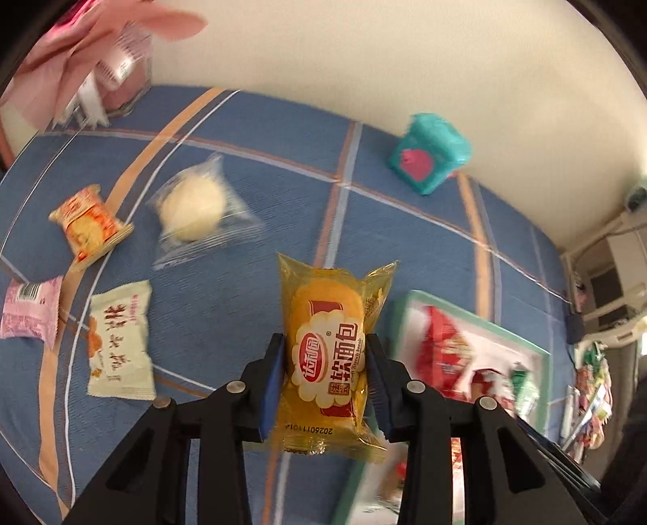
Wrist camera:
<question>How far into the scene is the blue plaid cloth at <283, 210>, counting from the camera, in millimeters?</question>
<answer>~229 millimeters</answer>
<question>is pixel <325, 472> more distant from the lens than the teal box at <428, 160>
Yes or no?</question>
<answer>no</answer>
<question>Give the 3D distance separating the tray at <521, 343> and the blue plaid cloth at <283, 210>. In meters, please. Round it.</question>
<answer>~0.34 meters</answer>
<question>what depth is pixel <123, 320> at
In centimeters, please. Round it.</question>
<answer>~14 centimeters</answer>
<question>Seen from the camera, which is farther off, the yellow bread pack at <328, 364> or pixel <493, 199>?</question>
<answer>pixel <493, 199></answer>
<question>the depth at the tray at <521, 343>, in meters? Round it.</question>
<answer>~0.24 meters</answer>
